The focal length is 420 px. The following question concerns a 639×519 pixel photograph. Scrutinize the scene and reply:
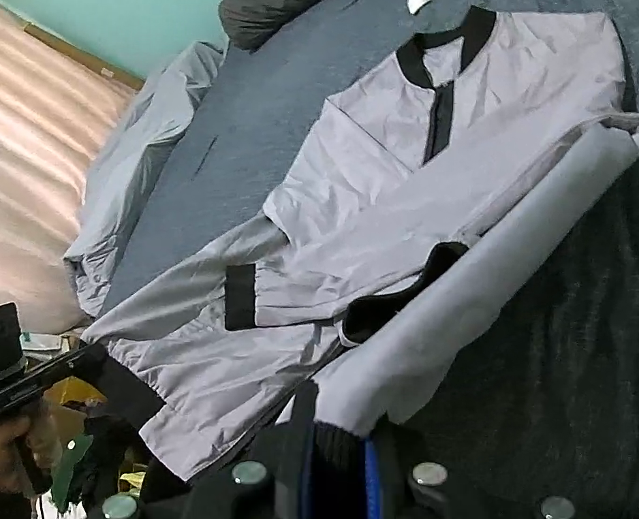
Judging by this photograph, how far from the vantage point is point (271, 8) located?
44.17 inches

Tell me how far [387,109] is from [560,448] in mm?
444

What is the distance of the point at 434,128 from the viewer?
0.446m

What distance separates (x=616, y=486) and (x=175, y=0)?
1.892 metres

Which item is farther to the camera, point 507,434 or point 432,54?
point 432,54

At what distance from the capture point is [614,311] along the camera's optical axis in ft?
0.773

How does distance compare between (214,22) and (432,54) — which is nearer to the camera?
(432,54)

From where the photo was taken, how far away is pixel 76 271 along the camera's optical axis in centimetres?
124.1

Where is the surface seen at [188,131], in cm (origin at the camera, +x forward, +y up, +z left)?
(134.8, 44.7, 45.3)

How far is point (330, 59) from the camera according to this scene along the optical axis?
81.6cm

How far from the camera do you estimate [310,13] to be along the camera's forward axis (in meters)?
1.090

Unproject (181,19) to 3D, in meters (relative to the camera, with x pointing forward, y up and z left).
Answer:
(1.496, 1.026, 0.589)

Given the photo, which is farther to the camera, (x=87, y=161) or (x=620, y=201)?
(x=87, y=161)

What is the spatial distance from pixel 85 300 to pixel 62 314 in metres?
0.375

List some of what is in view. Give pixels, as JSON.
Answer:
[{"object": "jacket", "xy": [405, 201]}]

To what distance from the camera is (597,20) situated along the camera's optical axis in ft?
1.077

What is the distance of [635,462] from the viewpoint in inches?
7.02

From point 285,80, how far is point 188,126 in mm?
594
